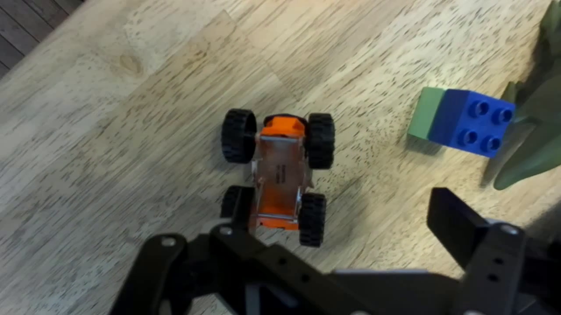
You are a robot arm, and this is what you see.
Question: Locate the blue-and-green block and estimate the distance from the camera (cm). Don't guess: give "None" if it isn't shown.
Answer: [464, 118], 17.2 cm

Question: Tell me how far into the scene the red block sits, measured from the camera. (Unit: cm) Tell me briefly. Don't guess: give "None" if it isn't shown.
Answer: None

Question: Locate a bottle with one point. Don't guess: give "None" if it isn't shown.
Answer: None

